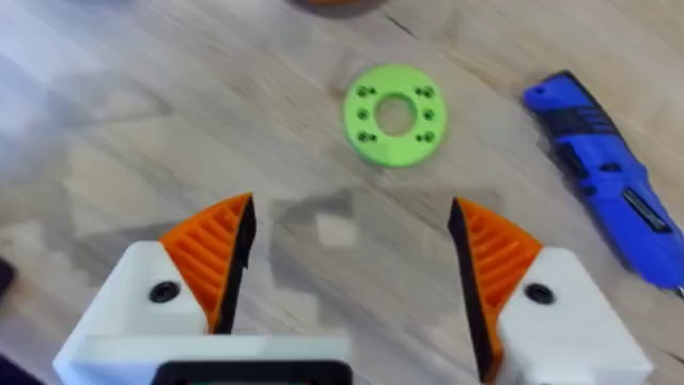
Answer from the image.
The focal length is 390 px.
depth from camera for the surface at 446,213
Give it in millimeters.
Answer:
360 millimeters
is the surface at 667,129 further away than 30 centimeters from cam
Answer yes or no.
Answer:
yes
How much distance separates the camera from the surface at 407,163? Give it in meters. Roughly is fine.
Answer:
0.34 meters
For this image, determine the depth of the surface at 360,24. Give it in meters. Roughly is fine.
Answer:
0.36 meters
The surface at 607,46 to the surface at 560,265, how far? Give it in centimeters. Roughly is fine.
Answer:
30 centimeters
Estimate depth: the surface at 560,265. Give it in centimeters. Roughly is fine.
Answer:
17 centimeters
